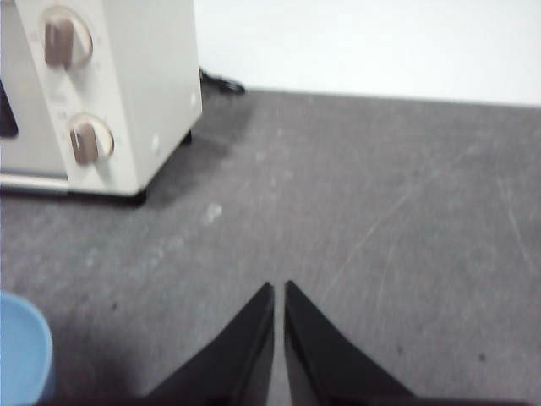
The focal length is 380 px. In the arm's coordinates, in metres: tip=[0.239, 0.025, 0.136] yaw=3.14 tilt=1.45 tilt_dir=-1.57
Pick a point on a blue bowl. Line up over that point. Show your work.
Blue bowl: pixel (27, 364)
Where the gripper would land: below the picture
Error right in the picture ≈ -0.134 m
Error up in the picture ≈ 0.042 m
Picture right, in the arm's axes = (cos(yaw), sin(yaw)) = (cos(3.14), sin(3.14)) = (-1.000, 0.002)
Picture up, in the arm's axes = (-sin(yaw), cos(yaw)) = (-0.002, -1.000)
Move = error right × picture right + error up × picture up = -0.134 × (-1.000, 0.002) + 0.042 × (-0.002, -1.000) = (0.134, -0.042) m
New position = tip + move = (0.239, 0.025) + (0.134, -0.042) = (0.373, -0.017) m
Distance to move = √(0.134² + (-0.042)²) = 0.140 m
Lined up to begin with (within 0.02 m)? 0.140 ≥ 0.02, so no
